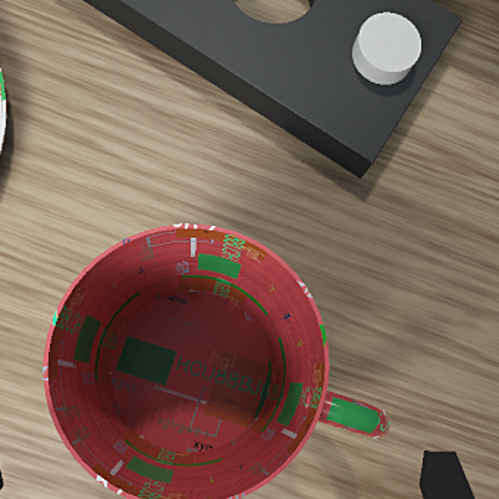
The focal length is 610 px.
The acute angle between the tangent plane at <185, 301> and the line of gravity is 89 deg.
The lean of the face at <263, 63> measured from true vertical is 90 deg.
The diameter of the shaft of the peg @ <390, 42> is 0.03 m.
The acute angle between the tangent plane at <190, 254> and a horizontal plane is 87 deg.
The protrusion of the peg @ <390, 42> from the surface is 0.01 m.
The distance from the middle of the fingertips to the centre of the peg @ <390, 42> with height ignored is 0.18 m.
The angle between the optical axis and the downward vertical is 14 deg.
